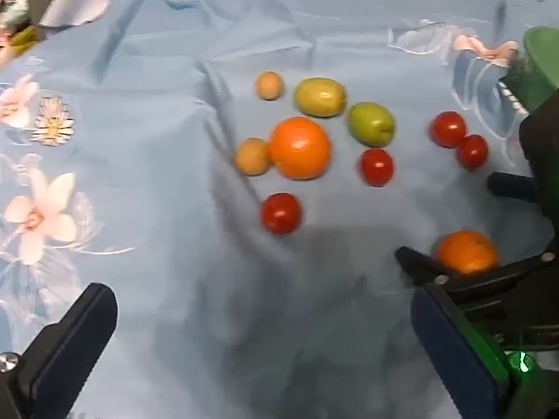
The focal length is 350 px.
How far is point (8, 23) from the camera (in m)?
0.483
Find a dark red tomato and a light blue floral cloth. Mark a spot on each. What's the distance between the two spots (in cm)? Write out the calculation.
Dark red tomato: pixel (377, 167), depth ≈ 24.1 cm
Light blue floral cloth: pixel (265, 398), depth ≈ 14.2 cm
Offset across the image ≈ 13.6 cm
Depth offset = 24.1 - 14.2 = 9.9 cm
Total distance = √(offset across the image² + depth offset²) = √(13.6² + 9.9²) = 16.8 cm
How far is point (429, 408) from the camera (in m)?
0.144
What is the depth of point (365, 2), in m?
0.447
